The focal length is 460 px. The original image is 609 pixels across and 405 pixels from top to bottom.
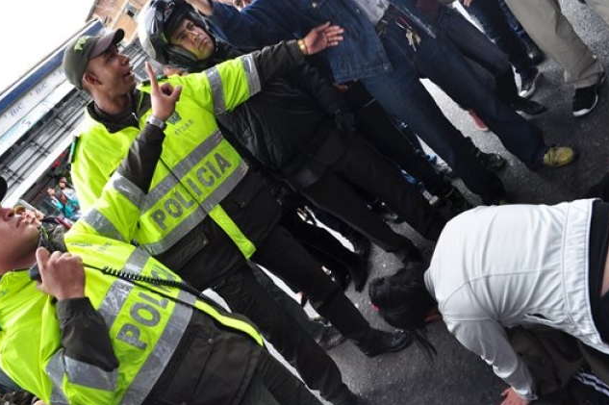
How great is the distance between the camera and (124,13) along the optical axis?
102 feet

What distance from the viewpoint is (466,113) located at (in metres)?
3.87

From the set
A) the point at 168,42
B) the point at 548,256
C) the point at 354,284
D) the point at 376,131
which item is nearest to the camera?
the point at 548,256

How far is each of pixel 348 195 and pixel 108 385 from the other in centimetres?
160

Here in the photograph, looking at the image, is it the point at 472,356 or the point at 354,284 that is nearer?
the point at 472,356

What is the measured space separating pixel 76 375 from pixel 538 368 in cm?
169

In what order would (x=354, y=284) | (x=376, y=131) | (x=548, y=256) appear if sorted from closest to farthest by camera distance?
(x=548, y=256)
(x=376, y=131)
(x=354, y=284)

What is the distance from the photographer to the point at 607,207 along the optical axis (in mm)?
1338

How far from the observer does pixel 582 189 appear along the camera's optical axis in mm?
2550

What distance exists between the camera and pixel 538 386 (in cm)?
191

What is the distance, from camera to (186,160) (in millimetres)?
2116

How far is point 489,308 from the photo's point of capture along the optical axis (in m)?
1.49

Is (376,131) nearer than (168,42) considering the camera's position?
No

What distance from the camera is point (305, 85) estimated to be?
2480 mm

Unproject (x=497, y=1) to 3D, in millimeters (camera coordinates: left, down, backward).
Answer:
(-1293, -1346, -3146)

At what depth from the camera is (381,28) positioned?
240 centimetres

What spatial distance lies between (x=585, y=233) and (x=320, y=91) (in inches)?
59.0

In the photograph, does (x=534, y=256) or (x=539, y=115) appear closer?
(x=534, y=256)

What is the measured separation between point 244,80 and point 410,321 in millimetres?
1330

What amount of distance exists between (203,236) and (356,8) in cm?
137

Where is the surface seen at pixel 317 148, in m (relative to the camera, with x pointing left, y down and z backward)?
(-0.07, -0.29, -2.51)

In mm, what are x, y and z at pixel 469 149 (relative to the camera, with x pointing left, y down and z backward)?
(-957, -306, -2720)

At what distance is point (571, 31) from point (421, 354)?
1995 millimetres
